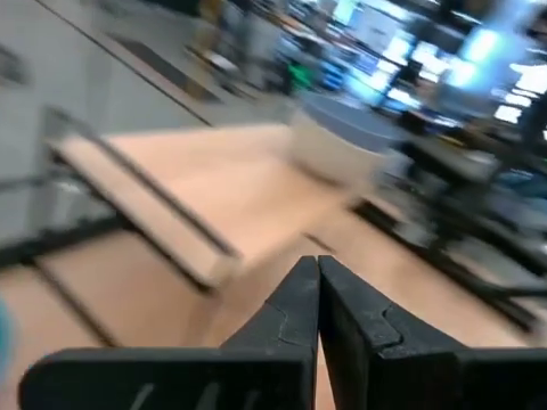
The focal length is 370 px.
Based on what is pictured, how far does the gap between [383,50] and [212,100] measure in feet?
5.802

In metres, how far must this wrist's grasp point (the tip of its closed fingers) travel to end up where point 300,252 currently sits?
0.507

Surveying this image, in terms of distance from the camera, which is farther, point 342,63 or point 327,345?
point 342,63

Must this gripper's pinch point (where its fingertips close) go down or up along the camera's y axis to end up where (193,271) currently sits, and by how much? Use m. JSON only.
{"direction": "down", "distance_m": 0.028}

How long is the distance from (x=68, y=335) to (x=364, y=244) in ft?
1.762

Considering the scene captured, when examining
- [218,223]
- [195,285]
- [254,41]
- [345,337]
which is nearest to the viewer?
[345,337]

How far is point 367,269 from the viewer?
25.87 inches

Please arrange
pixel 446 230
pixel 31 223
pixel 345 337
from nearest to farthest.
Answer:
pixel 345 337
pixel 446 230
pixel 31 223

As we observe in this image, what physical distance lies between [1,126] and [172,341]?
6.629ft

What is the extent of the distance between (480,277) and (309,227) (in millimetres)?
614

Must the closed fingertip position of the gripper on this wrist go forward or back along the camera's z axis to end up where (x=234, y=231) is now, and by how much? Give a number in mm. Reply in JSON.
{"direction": "forward", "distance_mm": 214}

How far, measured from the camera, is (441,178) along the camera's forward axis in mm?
1094

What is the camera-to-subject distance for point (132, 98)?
8.890 ft

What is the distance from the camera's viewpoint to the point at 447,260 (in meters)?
0.809

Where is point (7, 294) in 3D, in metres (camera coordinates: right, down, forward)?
(-0.250, 0.084, 0.349)

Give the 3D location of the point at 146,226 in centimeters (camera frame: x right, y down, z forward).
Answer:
(-9.6, 1.6, 28.3)

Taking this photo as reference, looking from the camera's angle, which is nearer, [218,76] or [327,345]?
[327,345]

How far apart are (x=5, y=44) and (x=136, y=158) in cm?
297.0

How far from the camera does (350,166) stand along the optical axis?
479 mm

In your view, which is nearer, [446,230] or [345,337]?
[345,337]

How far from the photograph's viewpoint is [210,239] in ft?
0.830

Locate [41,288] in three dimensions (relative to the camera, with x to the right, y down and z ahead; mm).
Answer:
(-230, 83, 368)

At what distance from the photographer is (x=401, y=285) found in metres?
0.662

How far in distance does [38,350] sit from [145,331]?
0.303ft

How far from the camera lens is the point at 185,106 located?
292.3cm

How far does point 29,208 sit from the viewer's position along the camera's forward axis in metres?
1.528

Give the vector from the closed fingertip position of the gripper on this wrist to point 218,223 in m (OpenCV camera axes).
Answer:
(-0.061, -0.004, 0.213)
